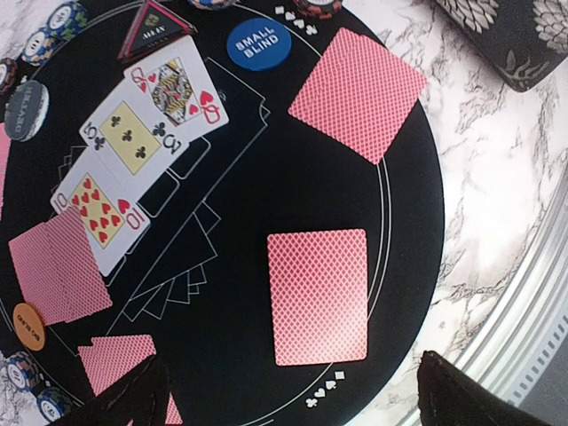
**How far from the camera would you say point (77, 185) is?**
Measured from the camera, point (77, 185) is 20.2 centimetres away.

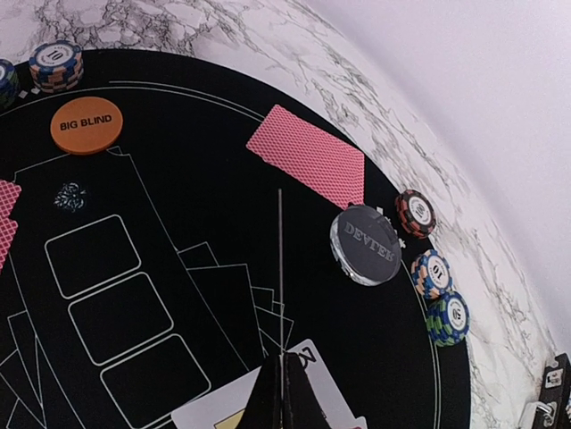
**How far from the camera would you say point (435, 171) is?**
Measured from the camera, point (435, 171) is 33.2 centimetres away.

